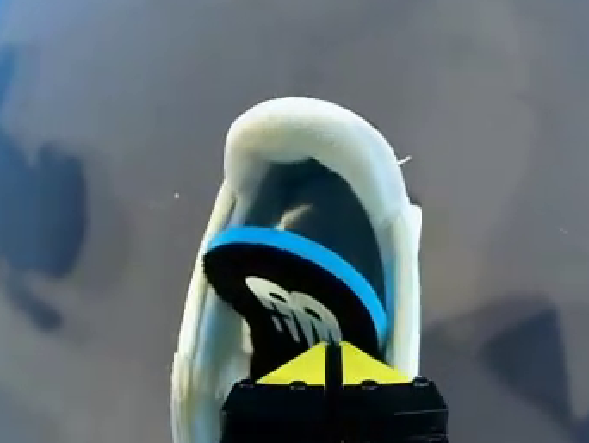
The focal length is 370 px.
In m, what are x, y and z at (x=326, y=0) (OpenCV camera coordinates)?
(0.019, -0.153, 0.219)

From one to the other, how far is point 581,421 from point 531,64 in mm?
246

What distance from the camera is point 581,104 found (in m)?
0.183

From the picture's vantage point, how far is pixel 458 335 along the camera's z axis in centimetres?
17.8

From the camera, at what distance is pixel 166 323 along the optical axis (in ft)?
0.665

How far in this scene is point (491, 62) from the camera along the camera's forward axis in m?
0.197

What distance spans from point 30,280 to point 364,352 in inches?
9.97

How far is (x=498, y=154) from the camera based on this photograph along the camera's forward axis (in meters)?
0.189

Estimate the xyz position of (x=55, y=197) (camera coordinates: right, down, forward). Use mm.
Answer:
(-178, -15, 228)

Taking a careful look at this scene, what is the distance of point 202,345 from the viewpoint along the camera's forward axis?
0.112m

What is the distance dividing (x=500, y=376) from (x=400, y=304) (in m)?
0.128

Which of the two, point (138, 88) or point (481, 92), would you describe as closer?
point (481, 92)

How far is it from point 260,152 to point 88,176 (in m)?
0.189

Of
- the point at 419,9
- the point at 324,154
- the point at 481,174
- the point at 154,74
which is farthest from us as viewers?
the point at 154,74

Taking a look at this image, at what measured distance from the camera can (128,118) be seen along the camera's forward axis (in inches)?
8.93

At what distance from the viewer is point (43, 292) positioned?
0.220 metres

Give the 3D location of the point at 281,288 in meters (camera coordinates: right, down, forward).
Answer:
(-0.004, 0.020, 0.108)

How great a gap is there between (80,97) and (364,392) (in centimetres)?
27.9

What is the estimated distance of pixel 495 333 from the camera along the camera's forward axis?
0.175 meters

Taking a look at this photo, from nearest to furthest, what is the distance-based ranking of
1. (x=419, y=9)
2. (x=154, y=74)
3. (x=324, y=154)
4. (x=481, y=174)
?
(x=324, y=154) → (x=481, y=174) → (x=419, y=9) → (x=154, y=74)

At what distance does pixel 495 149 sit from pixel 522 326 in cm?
10.7

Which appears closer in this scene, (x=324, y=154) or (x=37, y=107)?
(x=324, y=154)

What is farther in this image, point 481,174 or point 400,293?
point 481,174
